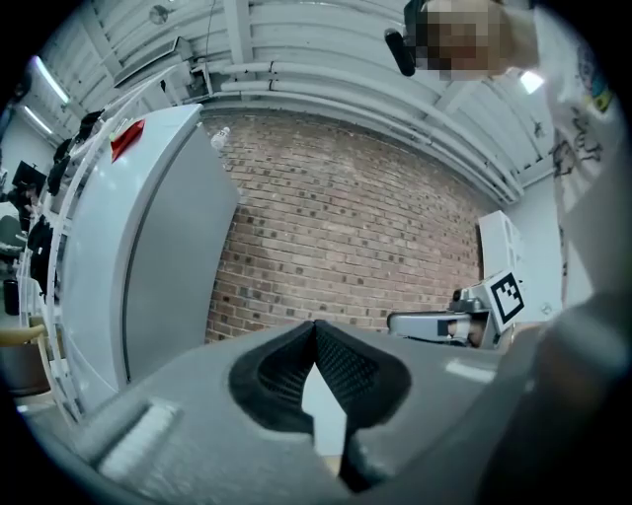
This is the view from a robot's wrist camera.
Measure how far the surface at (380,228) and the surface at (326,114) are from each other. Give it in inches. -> Close to 47.3 in.
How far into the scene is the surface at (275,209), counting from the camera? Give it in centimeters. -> 87.7 cm, roughly.
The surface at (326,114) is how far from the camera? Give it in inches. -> Depth: 44.3 in.
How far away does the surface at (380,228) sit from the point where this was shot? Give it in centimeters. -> Its depth is about 94.5 cm.
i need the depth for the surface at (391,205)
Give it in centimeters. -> The depth is 99.5 cm.
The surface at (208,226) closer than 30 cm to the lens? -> No.
